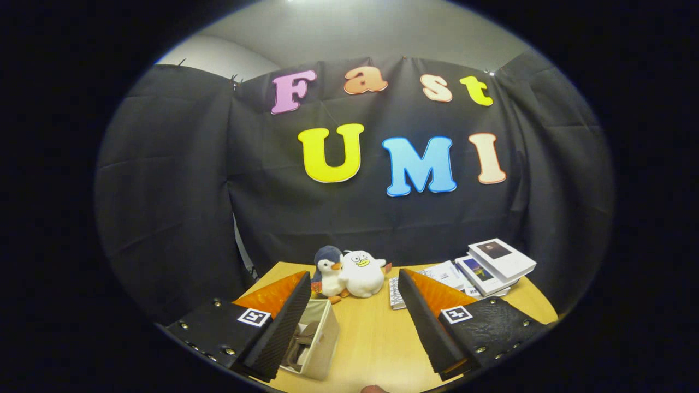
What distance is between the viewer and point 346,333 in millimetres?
388

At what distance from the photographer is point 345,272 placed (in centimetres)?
55.0

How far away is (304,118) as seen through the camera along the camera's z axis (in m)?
0.791

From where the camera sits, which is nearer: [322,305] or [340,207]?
[322,305]

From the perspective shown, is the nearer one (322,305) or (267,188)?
(322,305)

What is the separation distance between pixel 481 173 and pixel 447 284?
25.52 inches

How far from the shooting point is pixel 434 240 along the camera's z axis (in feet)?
2.671

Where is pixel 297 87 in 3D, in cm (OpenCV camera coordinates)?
(-31.0, -73.1, 75.1)

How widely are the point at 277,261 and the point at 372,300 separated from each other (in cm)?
64.7

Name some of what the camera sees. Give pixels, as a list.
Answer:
- wooden table [377,344]

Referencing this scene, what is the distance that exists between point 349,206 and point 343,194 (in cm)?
6.8

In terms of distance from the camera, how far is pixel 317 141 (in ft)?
2.643

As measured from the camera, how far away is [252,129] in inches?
31.14

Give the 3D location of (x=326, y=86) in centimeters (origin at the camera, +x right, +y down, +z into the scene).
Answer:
(-15.0, -71.7, 75.4)

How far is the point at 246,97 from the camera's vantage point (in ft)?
2.433

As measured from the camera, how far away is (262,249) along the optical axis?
0.927 meters

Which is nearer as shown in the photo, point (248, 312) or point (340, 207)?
point (248, 312)

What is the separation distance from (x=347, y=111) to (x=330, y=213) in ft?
1.915
